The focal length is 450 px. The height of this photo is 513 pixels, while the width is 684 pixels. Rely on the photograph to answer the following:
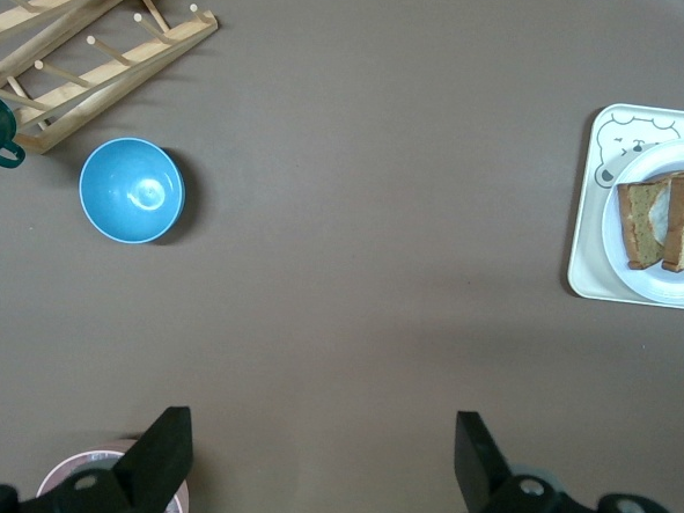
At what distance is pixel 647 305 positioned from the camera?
2.051ft

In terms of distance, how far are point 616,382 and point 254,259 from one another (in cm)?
55.3

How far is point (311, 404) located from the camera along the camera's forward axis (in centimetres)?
65.3

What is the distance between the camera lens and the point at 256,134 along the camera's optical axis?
2.044 ft

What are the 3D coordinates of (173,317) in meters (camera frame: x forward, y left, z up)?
(0.649, 0.243, -0.089)

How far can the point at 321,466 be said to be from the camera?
2.167ft

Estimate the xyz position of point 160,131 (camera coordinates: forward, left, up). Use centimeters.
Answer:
(62.7, 25.1, 17.2)

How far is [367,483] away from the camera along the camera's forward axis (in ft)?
2.166

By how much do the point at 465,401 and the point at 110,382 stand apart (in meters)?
0.522

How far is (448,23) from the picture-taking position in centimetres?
60.2

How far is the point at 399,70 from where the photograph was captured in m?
0.609

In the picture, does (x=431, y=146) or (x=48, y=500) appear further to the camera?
(x=431, y=146)

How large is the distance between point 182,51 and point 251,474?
1.999 feet

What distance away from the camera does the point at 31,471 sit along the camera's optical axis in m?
0.676

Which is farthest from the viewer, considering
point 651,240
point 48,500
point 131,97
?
point 131,97

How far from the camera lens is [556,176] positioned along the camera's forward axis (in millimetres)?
614

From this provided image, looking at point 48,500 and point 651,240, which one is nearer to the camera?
point 48,500

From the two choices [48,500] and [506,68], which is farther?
[506,68]

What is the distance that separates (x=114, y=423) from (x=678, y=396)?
832 mm

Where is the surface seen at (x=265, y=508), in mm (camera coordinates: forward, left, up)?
(669, 115, -381)

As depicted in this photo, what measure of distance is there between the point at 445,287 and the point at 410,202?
0.428 ft

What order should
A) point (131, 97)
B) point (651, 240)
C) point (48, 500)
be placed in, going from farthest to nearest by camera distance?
point (131, 97)
point (651, 240)
point (48, 500)

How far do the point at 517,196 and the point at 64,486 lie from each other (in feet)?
2.018
